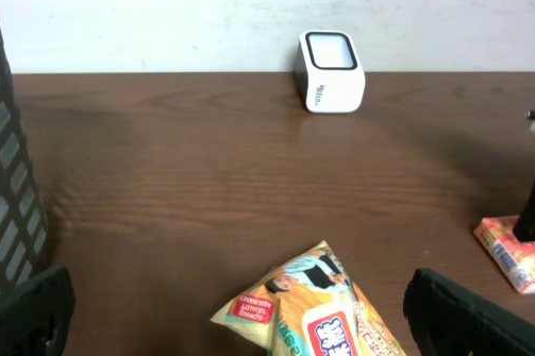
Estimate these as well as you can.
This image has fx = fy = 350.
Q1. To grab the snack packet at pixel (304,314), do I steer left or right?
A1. right

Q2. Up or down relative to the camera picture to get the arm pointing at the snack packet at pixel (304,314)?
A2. down

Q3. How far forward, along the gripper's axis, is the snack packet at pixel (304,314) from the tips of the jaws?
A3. 9.5 cm

